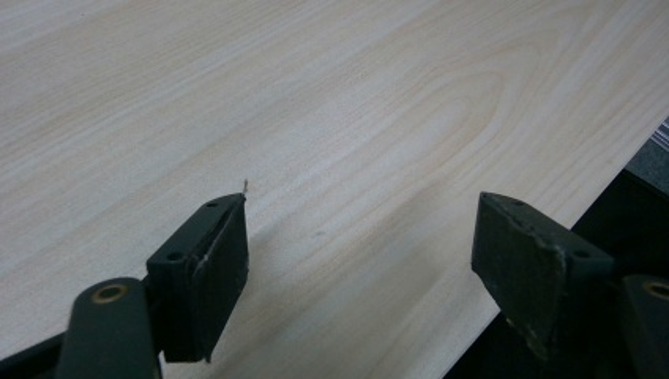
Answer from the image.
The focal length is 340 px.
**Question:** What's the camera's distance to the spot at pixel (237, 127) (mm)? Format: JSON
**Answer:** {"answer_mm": 130}

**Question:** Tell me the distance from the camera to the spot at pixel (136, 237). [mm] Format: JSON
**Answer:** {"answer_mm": 111}

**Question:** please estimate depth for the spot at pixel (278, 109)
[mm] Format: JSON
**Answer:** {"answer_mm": 135}

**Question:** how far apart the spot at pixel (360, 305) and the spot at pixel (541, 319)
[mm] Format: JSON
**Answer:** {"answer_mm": 54}

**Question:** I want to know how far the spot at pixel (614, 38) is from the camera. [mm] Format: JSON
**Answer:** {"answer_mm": 171}

